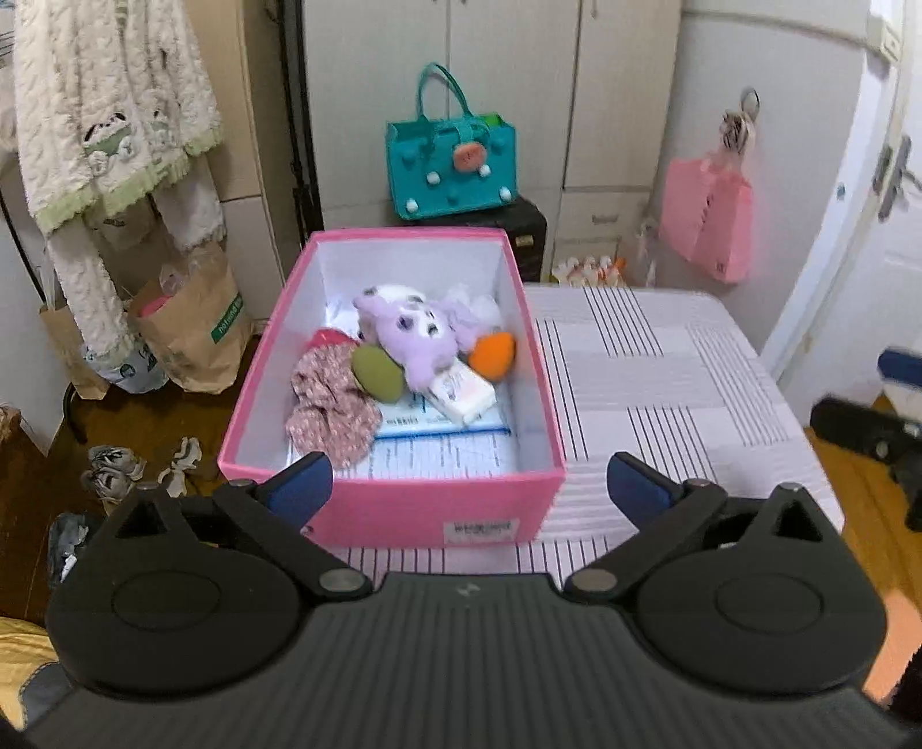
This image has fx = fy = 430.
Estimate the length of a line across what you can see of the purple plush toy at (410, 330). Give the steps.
Actual span ≈ 6.3 cm
Endpoints: (384, 348), (443, 308)
Span in pixels = √((443 − 384)² + (348 − 308)²) = 71 px
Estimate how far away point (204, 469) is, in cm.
102.0
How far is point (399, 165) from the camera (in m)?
0.862
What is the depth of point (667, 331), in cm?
50.1
